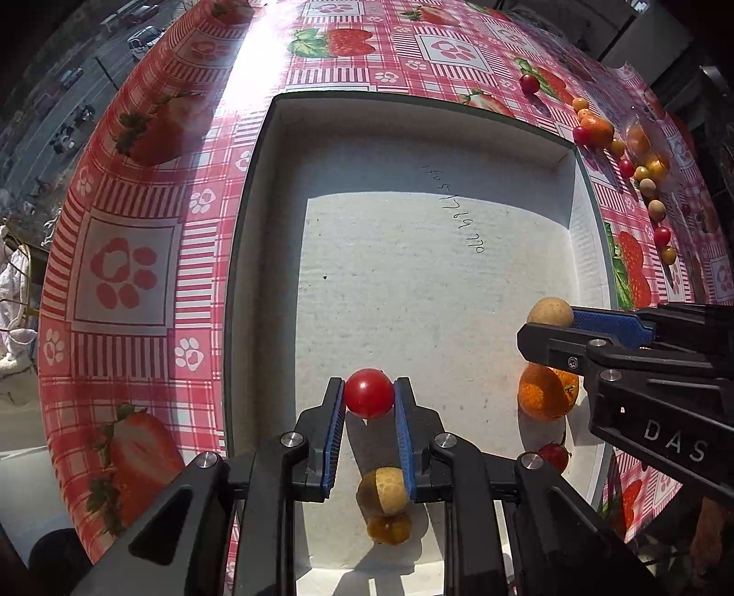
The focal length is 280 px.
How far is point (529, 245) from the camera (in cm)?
15.4
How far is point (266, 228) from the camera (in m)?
0.142
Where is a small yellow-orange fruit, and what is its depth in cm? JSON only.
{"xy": [389, 527], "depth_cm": 10.9}
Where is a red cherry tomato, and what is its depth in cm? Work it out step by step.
Location: (369, 393)
Opposite edges: (369, 368), (369, 419)
Size in pixels = 419 - 368 = 51 px
Physical size: about 2.0 cm
Depth = focal length * physical size / size in pixels = 280 * 2.0 / 51 = 11.0 cm
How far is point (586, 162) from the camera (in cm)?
18.2
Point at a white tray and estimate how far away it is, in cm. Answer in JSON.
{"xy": [257, 257], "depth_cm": 13.3}
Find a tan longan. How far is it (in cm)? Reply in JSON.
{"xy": [383, 491], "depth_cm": 10.8}
